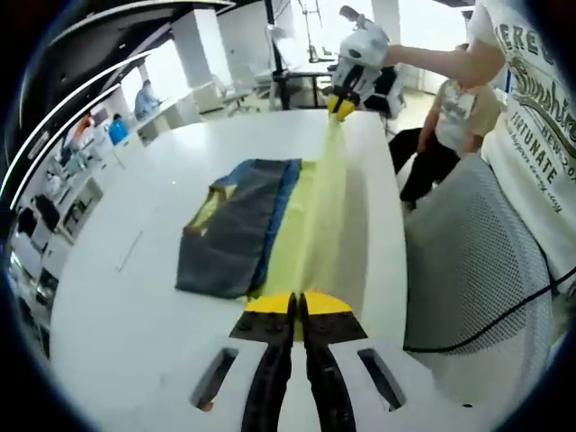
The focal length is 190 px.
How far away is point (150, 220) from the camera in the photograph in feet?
1.267

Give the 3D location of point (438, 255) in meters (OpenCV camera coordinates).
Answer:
(0.200, 0.060, 0.206)

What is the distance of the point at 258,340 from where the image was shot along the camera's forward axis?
0.062m

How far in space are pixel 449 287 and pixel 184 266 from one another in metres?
0.407

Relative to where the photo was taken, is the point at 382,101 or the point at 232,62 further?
the point at 232,62

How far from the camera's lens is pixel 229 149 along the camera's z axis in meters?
0.531

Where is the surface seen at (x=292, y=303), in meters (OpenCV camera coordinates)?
(-0.002, 0.050, 0.095)

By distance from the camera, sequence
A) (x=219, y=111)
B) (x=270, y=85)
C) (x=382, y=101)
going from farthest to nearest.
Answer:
(x=219, y=111)
(x=270, y=85)
(x=382, y=101)

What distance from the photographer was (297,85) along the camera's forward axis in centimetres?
212.9

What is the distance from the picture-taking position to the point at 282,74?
2.299 feet

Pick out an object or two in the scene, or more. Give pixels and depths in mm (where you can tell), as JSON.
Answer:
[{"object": "yellow sheet", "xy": [317, 216], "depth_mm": 162}, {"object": "white table", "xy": [135, 297]}]

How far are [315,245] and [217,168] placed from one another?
0.423m

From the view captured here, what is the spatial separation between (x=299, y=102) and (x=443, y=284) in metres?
2.526

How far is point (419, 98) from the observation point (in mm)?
2749

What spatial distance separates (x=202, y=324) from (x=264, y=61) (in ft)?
9.284

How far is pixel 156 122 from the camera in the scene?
81.01 inches

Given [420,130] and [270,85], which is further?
[270,85]

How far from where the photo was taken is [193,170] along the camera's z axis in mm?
494
